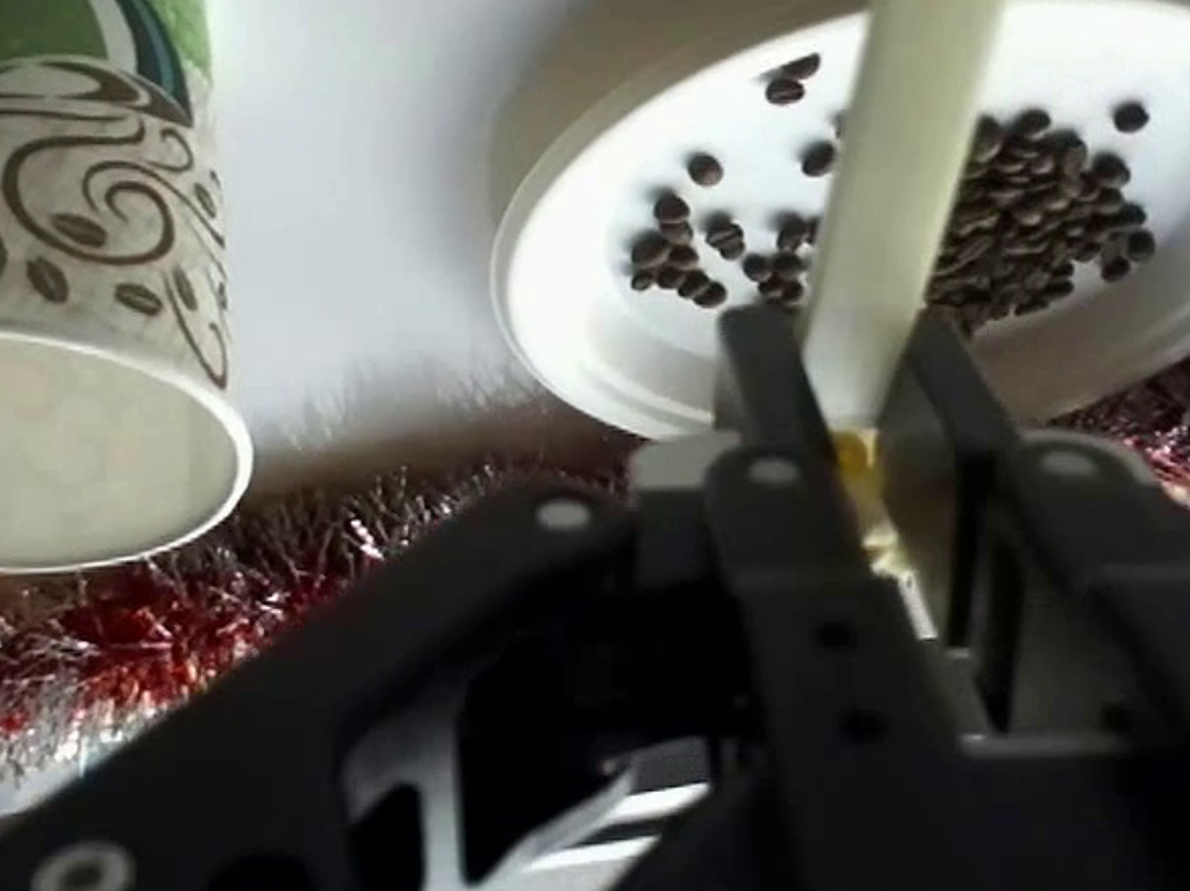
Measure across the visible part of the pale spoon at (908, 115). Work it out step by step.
True span ~ 1.2 cm
Edges: (850, 99), (971, 134)
Span in the image = sqrt((971 - 850)**2 + (134 - 99)**2) = 126 px
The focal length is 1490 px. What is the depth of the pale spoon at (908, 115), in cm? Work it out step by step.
Depth = focal length * true span / span in the image = 1490 * 1.2 / 126 = 14.2 cm
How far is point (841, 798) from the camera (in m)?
0.081
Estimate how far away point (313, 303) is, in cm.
42.5
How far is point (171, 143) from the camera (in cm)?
26.3
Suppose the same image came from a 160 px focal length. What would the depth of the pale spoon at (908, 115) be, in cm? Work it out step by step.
Depth = focal length * true span / span in the image = 160 * 1.2 / 126 = 1.5 cm
